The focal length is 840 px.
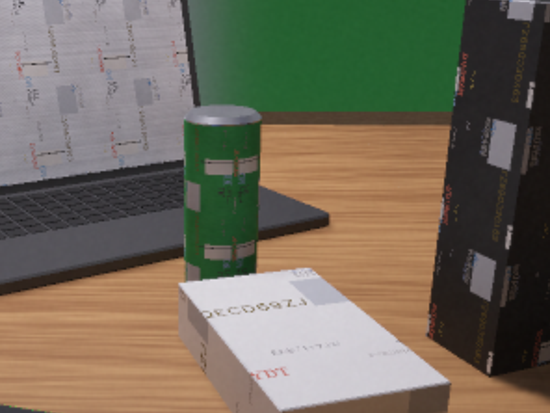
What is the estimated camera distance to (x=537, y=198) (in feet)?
1.60

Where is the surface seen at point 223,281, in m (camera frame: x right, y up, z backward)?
(-0.033, -0.048, -0.542)

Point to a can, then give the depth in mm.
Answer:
(222,192), 575 mm

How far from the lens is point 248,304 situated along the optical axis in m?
0.51

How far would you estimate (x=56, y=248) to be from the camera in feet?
2.19

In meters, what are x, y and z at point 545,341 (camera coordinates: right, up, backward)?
(0.163, -0.082, -0.527)

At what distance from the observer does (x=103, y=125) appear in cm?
86.8

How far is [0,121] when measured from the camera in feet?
2.64

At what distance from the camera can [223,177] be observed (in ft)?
1.88

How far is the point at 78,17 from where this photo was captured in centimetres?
85.3

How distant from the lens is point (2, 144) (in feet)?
2.64
